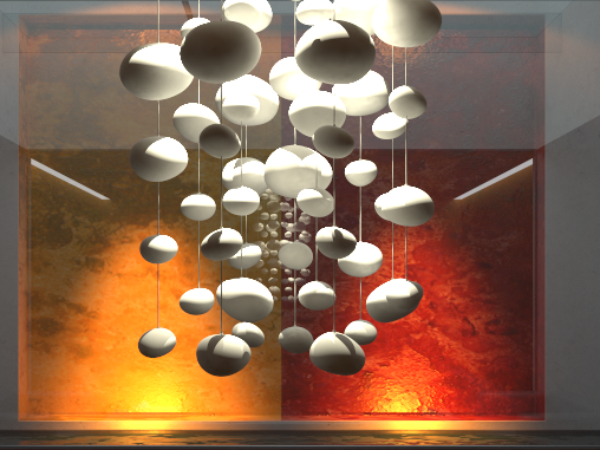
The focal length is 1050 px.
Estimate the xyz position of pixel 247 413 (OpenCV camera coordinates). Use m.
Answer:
(-0.34, 1.22, 6.70)

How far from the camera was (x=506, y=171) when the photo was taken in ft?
22.4

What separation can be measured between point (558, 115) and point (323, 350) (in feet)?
17.2

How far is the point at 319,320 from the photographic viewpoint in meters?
6.75

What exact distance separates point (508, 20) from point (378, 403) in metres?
2.61

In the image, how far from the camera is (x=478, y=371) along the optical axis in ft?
22.1

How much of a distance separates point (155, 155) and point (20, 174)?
4.89m

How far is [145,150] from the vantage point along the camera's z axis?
2128 millimetres

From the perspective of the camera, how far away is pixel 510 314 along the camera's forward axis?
6.77 metres

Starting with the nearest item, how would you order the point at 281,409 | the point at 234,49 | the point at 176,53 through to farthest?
the point at 234,49, the point at 176,53, the point at 281,409

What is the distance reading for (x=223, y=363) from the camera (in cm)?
193

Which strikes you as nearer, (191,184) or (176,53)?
(176,53)

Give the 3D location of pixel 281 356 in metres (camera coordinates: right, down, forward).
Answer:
(-0.12, 0.85, 6.73)

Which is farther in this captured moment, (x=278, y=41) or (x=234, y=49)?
(x=278, y=41)

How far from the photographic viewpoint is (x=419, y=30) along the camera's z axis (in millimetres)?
2130

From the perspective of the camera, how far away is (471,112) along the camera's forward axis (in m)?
6.85

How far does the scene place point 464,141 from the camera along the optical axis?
22.4ft

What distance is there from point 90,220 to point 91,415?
1.26 metres

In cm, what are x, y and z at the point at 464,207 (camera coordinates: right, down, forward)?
(106, -11, 681)

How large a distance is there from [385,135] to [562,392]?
4860 millimetres

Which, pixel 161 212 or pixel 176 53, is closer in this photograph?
pixel 176 53

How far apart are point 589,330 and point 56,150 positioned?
3.64 metres

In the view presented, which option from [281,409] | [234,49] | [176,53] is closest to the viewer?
[234,49]
